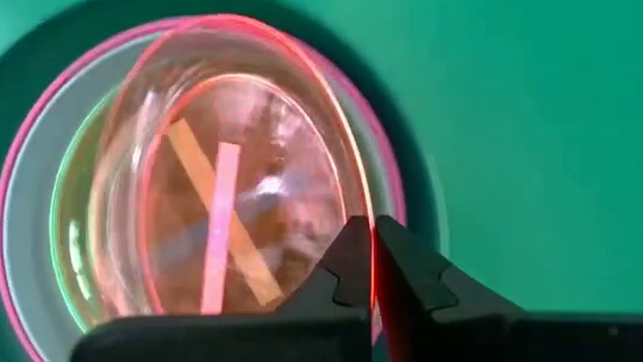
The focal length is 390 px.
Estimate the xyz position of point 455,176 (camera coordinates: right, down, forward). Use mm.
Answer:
(59, -2, 168)

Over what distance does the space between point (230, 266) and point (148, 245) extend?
3.8 cm

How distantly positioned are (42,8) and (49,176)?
0.08 metres

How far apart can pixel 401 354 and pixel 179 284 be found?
0.363ft

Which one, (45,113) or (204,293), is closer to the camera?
(204,293)

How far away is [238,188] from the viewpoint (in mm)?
156

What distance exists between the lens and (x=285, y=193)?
15.3 cm

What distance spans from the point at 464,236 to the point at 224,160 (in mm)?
107

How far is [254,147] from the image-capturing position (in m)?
0.16

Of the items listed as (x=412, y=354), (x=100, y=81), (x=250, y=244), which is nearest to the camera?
(x=412, y=354)

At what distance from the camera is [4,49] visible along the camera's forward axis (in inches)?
7.58

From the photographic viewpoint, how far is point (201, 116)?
0.531 ft

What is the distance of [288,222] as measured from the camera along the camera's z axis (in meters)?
0.15

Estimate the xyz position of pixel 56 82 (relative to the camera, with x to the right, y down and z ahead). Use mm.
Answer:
(-127, -47, 187)

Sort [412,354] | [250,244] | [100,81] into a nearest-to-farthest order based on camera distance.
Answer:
1. [412,354]
2. [250,244]
3. [100,81]

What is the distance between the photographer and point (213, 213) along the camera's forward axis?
0.16 metres

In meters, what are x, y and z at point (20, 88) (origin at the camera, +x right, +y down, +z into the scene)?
(-0.149, -0.046, 0.193)

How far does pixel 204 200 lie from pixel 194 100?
0.139 ft

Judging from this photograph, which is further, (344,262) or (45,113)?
(45,113)

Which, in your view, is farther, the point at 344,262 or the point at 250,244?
the point at 250,244

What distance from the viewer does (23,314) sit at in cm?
18.1

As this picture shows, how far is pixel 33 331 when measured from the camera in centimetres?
18.0

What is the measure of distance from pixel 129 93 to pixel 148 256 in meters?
0.07
